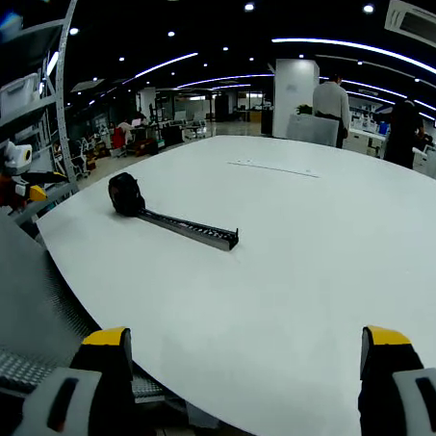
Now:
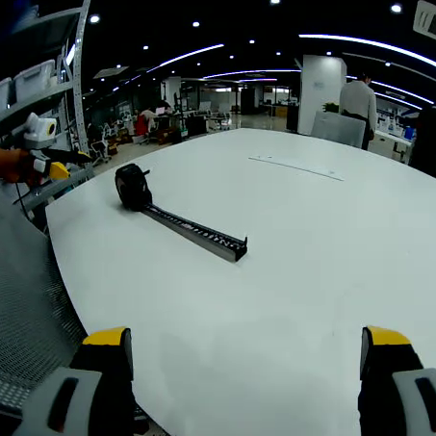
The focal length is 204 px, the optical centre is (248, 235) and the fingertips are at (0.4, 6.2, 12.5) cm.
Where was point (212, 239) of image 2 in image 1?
[206, 233]
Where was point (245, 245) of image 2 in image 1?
[237, 236]
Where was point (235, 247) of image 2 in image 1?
[229, 238]
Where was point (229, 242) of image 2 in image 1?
[222, 234]
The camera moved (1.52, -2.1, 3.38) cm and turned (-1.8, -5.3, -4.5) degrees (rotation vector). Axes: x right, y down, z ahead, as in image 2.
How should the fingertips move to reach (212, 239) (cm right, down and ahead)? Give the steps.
In image 1: (206, 233)
Lens distortion: small
With the camera's turn undone = (206, 233) rotated by (1.8, 5.3, 4.5) degrees = (226, 224)
Shift in y = 224 − 239 = -15 px
Pixels from centre = 224 − 235 = -11 px
Depth = (focal length × move down − pixels from centre × move ahead) / shift = (204 × (-2.1) − (-11) × 3.38) / (-15) = (-428.4 − (-37.18)) / (-15) = -391.22 / (-15) = 26.1 cm
Right of the camera = (x − centre x) × depth / focal length = (212 − 248) × 26.1 / 204 = -4.6 cm
Down from the camera = (y − centre y) × depth / focal length = (239 − 235) × 26.1 / 204 = 0.5 cm
From the fingertips = (right, down, depth) − fingertips = (-4.6, 0.5, 26.1) − (0.4, 6.2, 12.5) = (-5.0, -5.7, 13.6) cm
If I closed now, would that point be between the fingertips? no
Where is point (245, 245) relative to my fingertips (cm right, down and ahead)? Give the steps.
In image 1: (237, 236)
Lens distortion: small
With the camera's turn undone = (237, 236) rotated by (1.8, 5.3, 4.5) degrees = (256, 229)
Shift in y = 229 − 245 = -16 px
Pixels from centre = 229 − 235 = -6 px
Depth = (focal length × move down − pixels from centre × move ahead) / shift = (204 × (-2.1) − (-6) × 3.38) / (-16) = (-428.4 − (-20.28)) / (-16) = -408.12 / (-16) = 25.5 cm
Right of the camera = (x − centre x) × depth / focal length = (245 − 248) × 25.5 / 204 = -0.4 cm
Down from the camera = (y − centre y) × depth / focal length = (245 − 235) × 25.5 / 204 = 1.2 cm
From the fingertips = (right, down, depth) − fingertips = (-0.4, 1.2, 25.5) − (0.4, 6.2, 12.5) = (-0.8, -5.0, 13.0) cm
If I closed now, would that point be between the fingertips? no
